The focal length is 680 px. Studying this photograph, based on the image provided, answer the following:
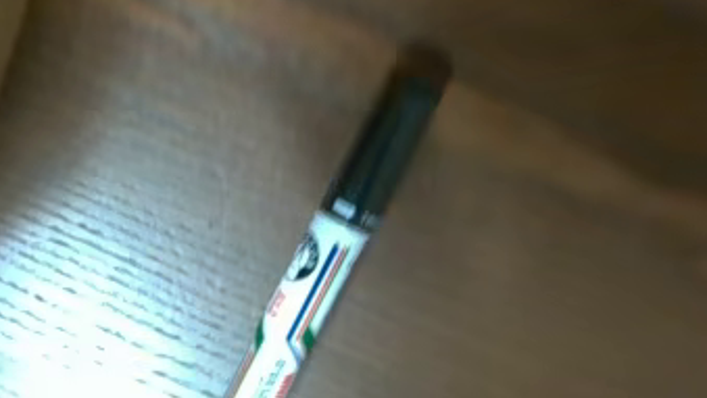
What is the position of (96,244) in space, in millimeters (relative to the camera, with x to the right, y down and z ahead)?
(-71, 13, 181)

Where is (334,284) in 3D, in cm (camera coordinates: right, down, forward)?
(-0.5, 2.1, 17.0)

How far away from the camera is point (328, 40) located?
17.4cm

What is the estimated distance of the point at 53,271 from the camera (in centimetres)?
18.1

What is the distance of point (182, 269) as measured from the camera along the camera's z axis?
0.182 m

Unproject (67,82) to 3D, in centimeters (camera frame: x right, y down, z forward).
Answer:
(-7.7, -3.2, 17.4)

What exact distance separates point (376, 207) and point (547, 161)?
46 mm

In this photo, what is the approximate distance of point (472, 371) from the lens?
18.8cm

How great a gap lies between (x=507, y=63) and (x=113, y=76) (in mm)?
101

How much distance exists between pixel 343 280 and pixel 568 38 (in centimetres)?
8.1

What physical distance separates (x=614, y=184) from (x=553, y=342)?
1.73 inches

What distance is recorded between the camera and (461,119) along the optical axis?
17.8 centimetres

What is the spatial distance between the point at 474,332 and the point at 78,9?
136mm

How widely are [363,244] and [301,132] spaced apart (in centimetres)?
3.4

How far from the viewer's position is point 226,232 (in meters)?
0.181

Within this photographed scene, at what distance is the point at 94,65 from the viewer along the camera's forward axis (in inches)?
6.83

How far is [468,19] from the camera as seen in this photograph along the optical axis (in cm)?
17.5

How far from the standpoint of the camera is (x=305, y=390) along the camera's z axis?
18.8 centimetres
